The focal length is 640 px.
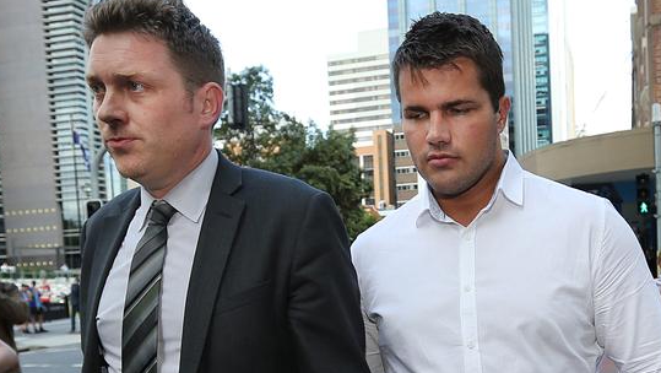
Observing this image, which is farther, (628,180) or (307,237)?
(628,180)

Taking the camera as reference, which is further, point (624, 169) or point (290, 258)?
point (624, 169)

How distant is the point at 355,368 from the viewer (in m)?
1.63

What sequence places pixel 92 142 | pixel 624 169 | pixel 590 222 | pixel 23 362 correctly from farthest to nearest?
pixel 92 142 → pixel 624 169 → pixel 23 362 → pixel 590 222

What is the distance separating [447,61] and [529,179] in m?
0.48

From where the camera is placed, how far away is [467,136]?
1.89 metres

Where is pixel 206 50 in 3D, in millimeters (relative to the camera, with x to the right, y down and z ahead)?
(-341, -374, 1755)

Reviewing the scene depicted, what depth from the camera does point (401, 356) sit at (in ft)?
6.41

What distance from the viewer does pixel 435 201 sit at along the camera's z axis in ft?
6.73

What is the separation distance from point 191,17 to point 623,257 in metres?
1.40

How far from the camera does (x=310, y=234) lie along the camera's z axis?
1.65 meters

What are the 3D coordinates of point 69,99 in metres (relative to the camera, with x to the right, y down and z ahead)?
(-21.82, -7.23, 53.55)

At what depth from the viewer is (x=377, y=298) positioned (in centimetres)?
201

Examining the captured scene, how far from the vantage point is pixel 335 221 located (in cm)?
173

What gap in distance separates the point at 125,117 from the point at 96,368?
0.73 meters

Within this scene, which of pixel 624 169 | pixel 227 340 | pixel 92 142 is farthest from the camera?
pixel 92 142

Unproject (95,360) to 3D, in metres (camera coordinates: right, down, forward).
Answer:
(-0.67, 0.49, 1.83)

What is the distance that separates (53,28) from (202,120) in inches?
2316

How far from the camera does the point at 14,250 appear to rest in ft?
186

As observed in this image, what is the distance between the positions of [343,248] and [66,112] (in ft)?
187

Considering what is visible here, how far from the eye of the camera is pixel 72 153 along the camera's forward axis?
54357 millimetres

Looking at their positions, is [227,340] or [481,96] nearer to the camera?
[227,340]

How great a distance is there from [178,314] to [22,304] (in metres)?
3.41
